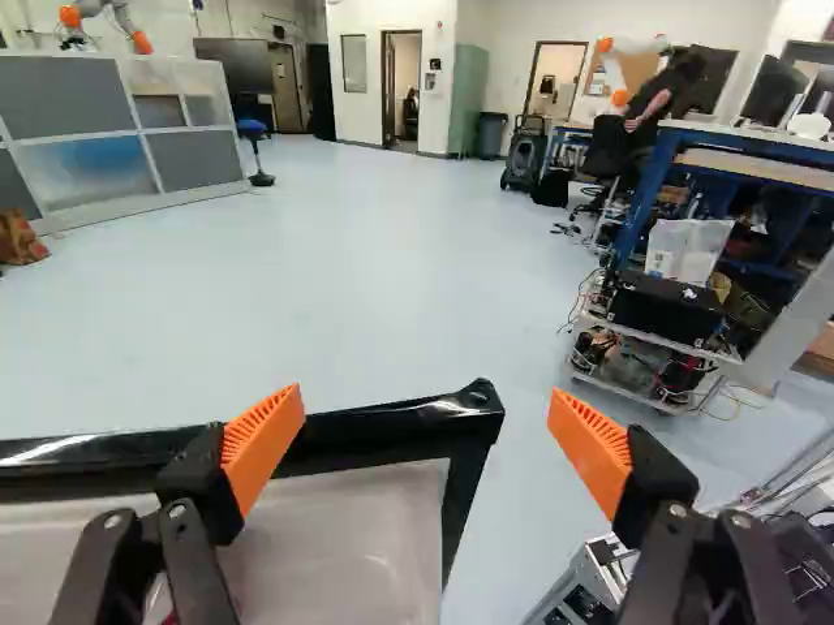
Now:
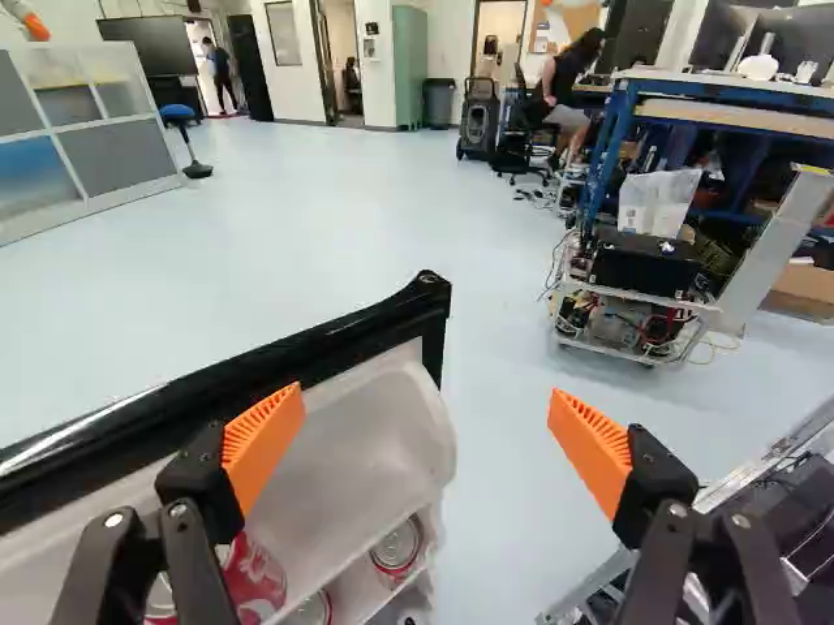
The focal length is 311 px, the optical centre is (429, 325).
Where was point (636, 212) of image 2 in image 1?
[664, 257]
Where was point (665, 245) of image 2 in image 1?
[687, 292]
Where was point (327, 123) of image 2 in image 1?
[383, 146]
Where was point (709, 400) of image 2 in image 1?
[726, 457]
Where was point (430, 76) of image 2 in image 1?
[485, 110]
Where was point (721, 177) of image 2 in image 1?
[764, 231]
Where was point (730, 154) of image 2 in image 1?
[777, 208]
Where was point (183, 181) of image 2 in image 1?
[247, 187]
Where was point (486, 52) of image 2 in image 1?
[542, 91]
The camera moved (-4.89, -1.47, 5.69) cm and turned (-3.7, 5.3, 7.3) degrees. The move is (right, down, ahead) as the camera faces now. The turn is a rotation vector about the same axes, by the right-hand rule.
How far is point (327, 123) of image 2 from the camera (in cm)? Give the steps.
Match in image 1: (383, 146)
Lens distortion: small
Without the rotation = (383, 146) rotated by (3.7, -5.3, -7.3) degrees = (325, 124)
Disparity in x = 325 - 327 = -2 px, too small to triangulate
Depth ≈ 653.5 cm
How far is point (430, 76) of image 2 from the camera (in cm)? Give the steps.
Match in image 1: (485, 110)
Lens distortion: small
Without the rotation = (485, 110) rotated by (3.7, -5.3, -7.3) degrees = (428, 77)
Disparity in x = 428 - 430 = -2 px, too small to triangulate
Depth ≈ 640.7 cm
